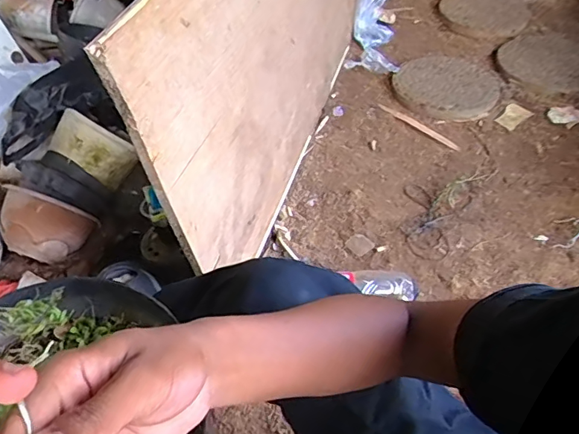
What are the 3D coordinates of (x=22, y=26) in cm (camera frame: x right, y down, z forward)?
(-86.7, -61.8, 151.8)

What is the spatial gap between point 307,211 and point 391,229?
203 millimetres

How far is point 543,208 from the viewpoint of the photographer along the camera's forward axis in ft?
3.620

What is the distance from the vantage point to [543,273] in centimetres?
101.7

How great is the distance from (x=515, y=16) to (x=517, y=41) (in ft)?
0.436

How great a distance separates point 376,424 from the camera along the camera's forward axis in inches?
18.44

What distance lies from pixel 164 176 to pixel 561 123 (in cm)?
106.9

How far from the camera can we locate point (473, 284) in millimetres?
1023

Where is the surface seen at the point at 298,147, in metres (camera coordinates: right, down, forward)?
(0.021, -0.172, 1.196)

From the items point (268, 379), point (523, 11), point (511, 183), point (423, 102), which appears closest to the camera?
point (268, 379)

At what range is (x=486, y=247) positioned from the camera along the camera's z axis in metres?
1.060

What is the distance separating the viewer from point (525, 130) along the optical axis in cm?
126.2

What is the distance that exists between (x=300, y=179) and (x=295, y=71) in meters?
0.266

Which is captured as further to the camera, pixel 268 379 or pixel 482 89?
pixel 482 89

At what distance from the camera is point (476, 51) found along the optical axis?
58.95 inches

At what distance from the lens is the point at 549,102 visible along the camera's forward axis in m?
1.318

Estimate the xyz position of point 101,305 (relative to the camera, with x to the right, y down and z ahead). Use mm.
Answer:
(-184, 86, 460)

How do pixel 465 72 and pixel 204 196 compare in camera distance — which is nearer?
pixel 204 196

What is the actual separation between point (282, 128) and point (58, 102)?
0.491 m

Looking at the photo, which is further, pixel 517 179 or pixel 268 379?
pixel 517 179

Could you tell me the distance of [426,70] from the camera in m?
1.403

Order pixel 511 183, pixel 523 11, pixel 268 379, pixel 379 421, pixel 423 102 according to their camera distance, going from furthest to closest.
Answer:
pixel 523 11
pixel 423 102
pixel 511 183
pixel 379 421
pixel 268 379

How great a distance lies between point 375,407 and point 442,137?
0.952m
